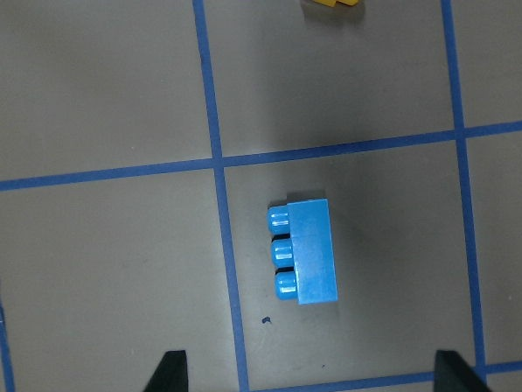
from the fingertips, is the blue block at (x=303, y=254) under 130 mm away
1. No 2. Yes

1

